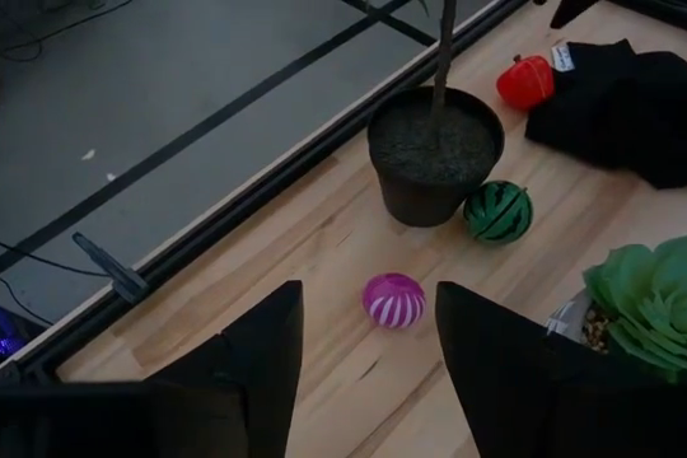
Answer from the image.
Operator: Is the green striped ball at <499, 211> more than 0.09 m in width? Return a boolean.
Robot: False
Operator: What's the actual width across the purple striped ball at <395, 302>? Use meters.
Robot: 0.054 m.
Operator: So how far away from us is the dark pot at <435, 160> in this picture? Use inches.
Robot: 14.5 in.
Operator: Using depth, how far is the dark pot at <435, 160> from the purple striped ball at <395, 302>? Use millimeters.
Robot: 131 mm.
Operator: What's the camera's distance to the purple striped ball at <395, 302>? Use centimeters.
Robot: 34.5 cm.
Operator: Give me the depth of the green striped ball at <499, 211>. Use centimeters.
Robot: 37.2 cm.
